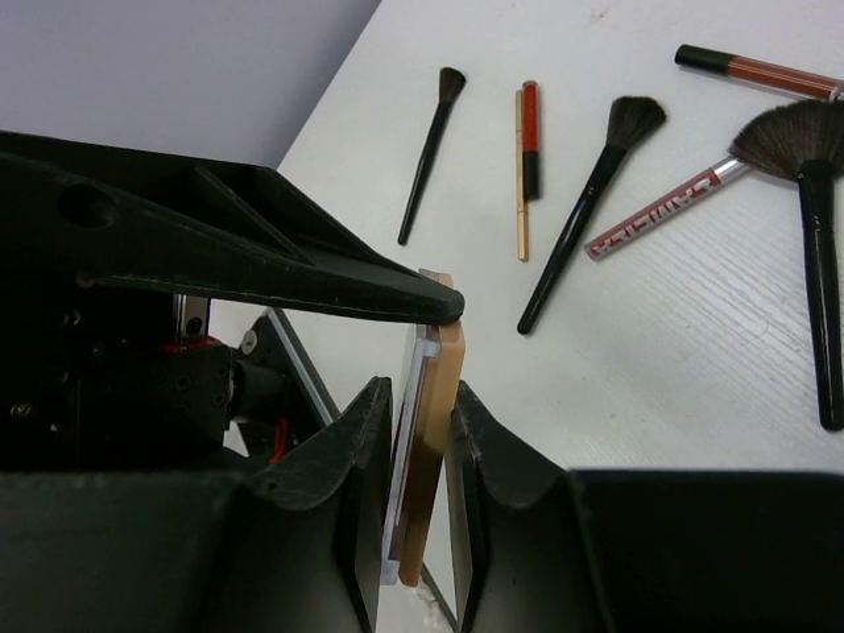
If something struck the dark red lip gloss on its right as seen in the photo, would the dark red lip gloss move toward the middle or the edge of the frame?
The middle.
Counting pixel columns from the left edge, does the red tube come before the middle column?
No.
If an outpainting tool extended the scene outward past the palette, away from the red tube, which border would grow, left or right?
Left.
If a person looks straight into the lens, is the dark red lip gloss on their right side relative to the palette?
No.
